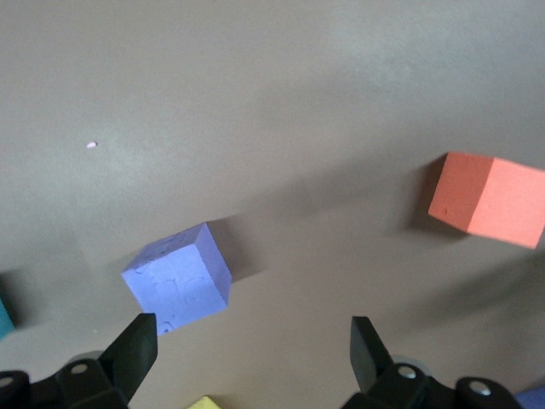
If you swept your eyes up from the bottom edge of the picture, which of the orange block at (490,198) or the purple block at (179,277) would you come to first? the purple block
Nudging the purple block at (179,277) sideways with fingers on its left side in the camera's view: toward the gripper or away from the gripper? toward the gripper
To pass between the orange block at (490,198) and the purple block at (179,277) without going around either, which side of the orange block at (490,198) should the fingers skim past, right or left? left
